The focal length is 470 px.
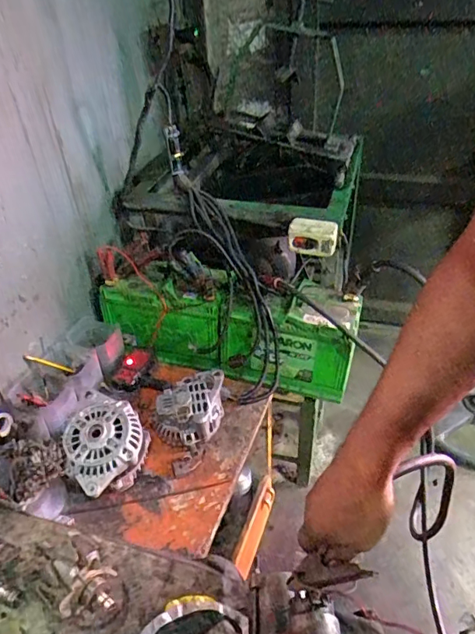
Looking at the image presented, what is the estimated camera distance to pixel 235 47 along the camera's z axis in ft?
4.775

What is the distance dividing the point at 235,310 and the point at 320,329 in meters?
0.201

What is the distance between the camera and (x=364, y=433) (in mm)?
451

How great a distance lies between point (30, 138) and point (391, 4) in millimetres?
1000

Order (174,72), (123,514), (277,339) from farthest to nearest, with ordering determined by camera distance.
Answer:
(174,72) → (277,339) → (123,514)

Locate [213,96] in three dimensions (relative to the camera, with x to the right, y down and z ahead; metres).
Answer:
(-0.071, -0.658, 1.410)

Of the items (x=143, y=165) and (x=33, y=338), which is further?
(x=143, y=165)

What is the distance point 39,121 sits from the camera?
0.983 meters

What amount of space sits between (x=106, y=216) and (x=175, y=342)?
39.1 cm

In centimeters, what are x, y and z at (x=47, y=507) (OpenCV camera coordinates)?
(-33.1, 33.1, 82.1)

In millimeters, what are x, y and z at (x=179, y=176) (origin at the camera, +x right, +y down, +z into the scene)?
(-141, -342, 1146)

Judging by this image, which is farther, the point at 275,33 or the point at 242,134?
the point at 242,134

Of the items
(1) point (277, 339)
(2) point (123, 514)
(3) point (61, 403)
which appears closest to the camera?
(2) point (123, 514)

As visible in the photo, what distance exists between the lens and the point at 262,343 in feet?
3.555

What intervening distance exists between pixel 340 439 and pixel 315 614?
107.1 centimetres

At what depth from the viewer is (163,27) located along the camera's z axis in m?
1.327

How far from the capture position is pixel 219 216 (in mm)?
1093

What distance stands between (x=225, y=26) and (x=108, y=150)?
565 millimetres

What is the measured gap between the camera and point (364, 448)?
0.447 m

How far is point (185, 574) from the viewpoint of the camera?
672 millimetres

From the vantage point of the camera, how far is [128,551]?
2.299 ft

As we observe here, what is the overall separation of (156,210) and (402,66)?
0.787m

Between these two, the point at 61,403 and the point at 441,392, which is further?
the point at 61,403
